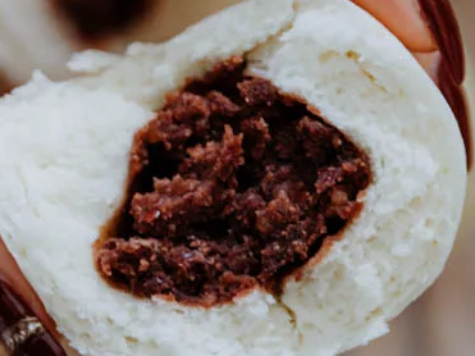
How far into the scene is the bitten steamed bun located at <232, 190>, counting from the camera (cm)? 28.2
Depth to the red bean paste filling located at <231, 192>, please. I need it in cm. 28.2
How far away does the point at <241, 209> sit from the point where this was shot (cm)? 28.2
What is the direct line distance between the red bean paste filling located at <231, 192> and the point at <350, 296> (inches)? 1.0
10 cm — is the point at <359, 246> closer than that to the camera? No.
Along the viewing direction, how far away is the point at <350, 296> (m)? 0.282
